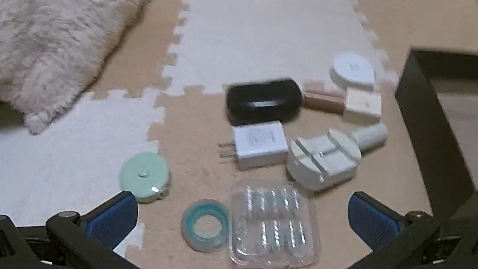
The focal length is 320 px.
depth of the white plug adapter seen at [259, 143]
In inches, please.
11 inches
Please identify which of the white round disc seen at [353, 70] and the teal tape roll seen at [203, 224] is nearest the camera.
the teal tape roll
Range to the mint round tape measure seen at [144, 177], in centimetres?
28 centimetres
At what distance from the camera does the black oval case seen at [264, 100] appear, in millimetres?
320 millimetres
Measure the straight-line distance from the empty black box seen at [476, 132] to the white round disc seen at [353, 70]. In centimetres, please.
17 centimetres
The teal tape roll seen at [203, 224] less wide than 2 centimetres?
no
